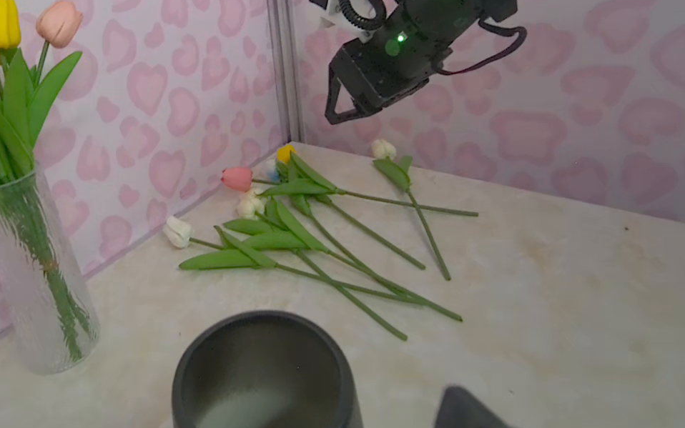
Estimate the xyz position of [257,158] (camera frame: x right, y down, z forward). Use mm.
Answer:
(-157, -95, 880)

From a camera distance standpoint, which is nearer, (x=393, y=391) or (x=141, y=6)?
(x=393, y=391)

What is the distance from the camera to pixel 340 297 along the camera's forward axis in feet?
1.821

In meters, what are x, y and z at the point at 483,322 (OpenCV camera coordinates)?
(0.121, 0.090, 0.529)

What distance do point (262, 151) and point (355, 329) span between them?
1.488ft

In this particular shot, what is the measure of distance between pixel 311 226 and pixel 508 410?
295mm

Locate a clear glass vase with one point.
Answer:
(42, 276)

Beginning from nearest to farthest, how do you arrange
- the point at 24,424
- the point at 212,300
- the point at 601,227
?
the point at 24,424 < the point at 212,300 < the point at 601,227

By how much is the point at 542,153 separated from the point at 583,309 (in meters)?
0.273

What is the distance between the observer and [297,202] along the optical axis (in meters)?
0.698

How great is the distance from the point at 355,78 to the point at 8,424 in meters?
0.446

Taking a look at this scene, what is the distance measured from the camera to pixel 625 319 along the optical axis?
0.536 m

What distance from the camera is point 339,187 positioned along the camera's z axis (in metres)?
0.748

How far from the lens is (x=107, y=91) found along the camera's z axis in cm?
57.2

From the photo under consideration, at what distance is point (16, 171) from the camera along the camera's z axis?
0.383 m

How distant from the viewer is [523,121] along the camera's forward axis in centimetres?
75.2

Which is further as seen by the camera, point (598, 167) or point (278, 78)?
point (278, 78)

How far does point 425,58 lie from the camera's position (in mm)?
452
